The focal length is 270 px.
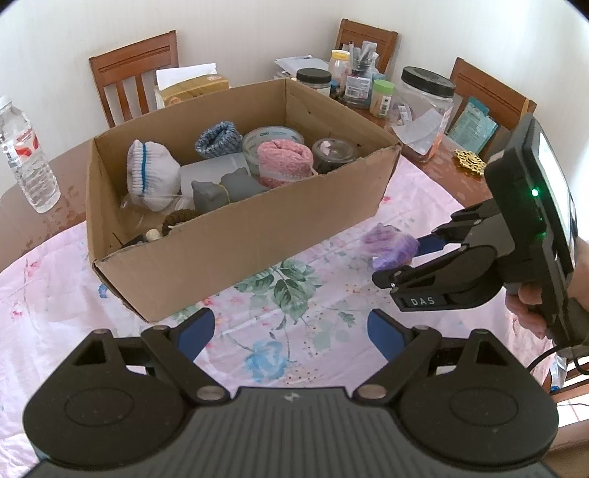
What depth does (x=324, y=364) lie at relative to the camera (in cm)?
21.9

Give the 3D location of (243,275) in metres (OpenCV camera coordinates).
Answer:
(-0.046, 0.027, 0.258)

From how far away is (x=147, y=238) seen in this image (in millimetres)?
238

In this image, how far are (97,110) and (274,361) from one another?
4.168ft

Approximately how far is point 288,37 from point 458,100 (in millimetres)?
884

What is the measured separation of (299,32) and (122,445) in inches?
62.24

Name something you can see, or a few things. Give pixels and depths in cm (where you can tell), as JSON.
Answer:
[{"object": "pink knitted roll", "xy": [284, 162], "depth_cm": 27.4}, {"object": "white sock roll", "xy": [147, 173], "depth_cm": 29.3}, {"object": "floral tablecloth", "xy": [295, 331], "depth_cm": 23.7}, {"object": "clear water bottle", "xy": [30, 158]}, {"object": "cardboard box", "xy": [236, 235], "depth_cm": 20.5}, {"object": "blue knitted roll", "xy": [217, 138], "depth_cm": 31.6}]

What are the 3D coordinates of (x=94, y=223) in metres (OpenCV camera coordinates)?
(-0.154, -0.019, 0.174)

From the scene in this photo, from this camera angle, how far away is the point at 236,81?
116.7 cm

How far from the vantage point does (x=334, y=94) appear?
1.875 ft

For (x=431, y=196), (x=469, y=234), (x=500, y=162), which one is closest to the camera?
(x=500, y=162)

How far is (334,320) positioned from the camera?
0.24m

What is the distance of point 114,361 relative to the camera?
0.06 m

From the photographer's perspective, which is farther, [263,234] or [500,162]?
[263,234]

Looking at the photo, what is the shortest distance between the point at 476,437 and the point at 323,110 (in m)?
0.36

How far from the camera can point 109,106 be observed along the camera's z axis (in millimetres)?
867

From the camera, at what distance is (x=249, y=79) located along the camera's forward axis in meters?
1.20

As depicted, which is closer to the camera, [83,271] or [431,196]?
[83,271]
